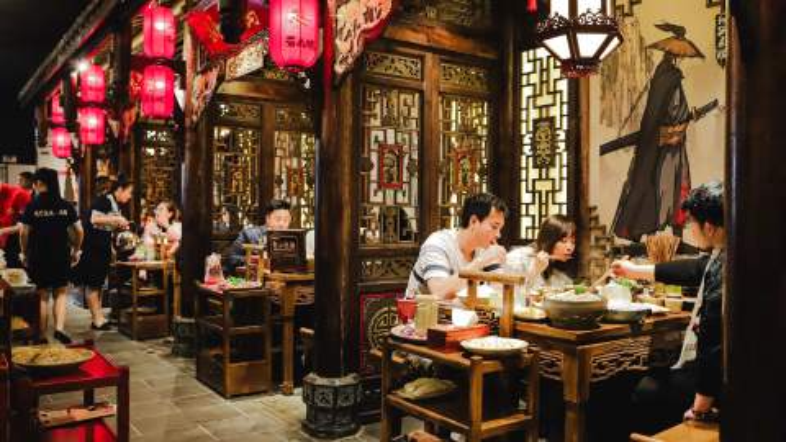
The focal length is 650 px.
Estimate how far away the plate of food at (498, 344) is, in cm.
379.9
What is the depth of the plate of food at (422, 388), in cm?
404.7
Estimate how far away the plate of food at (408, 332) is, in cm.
413.3
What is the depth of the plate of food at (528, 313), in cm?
421.9
